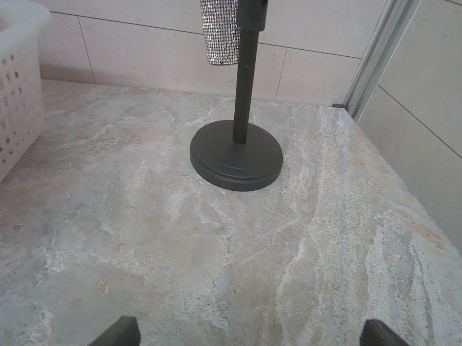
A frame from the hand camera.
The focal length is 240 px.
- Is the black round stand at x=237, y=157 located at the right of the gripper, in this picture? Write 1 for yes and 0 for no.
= 0
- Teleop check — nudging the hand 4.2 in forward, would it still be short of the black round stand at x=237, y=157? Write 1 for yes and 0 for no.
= 1
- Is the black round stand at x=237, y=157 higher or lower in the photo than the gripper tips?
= higher
